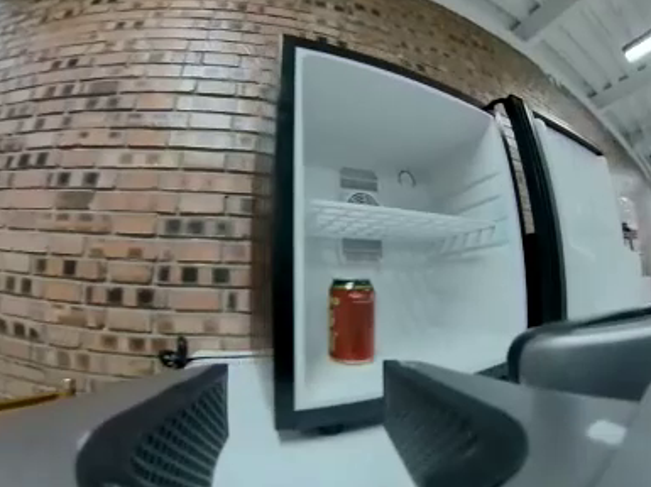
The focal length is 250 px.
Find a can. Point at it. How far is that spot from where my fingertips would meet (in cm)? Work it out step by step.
Where the fingertips would meet: at (316, 357), depth ≈ 11.0 cm
Can: at (350, 322), depth ≈ 31.6 cm
Ahead = object depth - fingertip depth = 31.6 - 11.0 = 20.6 cm
Right of the fingertips ≈ 5.9 cm
Down from the fingertips ≈ 5.3 cm
Distance = √(ahead² + right² + down²) = √(20.6² + 5.9² + 5.3²) = 22.1 cm
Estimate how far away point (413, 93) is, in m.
0.34
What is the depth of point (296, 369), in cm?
22.2
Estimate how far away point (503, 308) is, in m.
0.35
